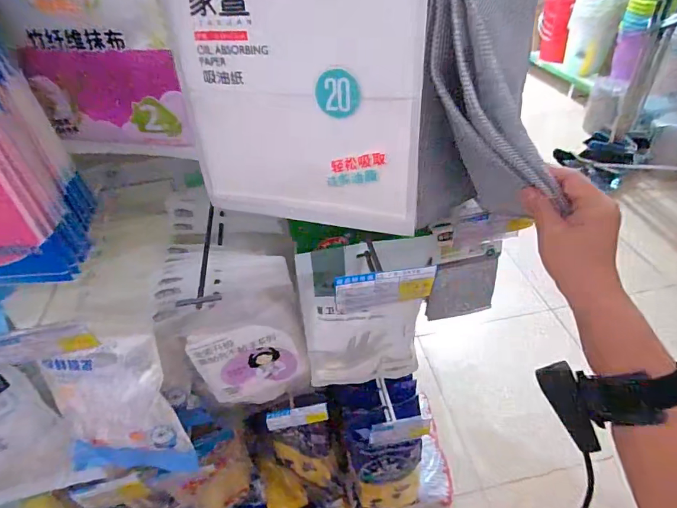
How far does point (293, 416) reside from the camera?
64.9 cm

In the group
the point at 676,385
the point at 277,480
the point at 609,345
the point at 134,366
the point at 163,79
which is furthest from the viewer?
the point at 277,480

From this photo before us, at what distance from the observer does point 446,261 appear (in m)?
0.54

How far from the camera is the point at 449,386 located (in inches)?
57.91

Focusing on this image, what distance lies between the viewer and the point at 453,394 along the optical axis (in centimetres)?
144.7

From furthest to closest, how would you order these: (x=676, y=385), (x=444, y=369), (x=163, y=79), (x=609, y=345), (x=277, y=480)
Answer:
(x=444, y=369), (x=277, y=480), (x=163, y=79), (x=609, y=345), (x=676, y=385)

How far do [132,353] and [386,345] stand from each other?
1.025 feet

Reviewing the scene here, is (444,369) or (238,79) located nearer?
(238,79)

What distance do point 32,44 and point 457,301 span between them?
21.81 inches

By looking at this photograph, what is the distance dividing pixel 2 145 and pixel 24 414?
0.39m

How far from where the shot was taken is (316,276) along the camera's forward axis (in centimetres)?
47.1

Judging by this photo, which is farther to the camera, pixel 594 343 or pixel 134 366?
pixel 134 366

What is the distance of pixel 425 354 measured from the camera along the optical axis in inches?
63.10

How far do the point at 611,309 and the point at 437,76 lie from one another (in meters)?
0.24

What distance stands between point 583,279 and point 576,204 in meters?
0.06

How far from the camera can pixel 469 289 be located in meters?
0.58

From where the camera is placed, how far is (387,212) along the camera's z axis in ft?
1.27

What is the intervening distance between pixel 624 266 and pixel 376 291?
242.6 cm

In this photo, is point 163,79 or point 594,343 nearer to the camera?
point 594,343

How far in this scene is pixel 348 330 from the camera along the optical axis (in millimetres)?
522

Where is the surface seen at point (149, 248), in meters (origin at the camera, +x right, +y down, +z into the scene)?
(-0.253, -0.007, 0.547)

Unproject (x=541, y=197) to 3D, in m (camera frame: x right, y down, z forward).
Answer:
(0.178, -0.050, 0.359)

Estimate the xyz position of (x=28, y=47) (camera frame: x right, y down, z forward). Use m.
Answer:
(-0.277, -0.184, 0.365)
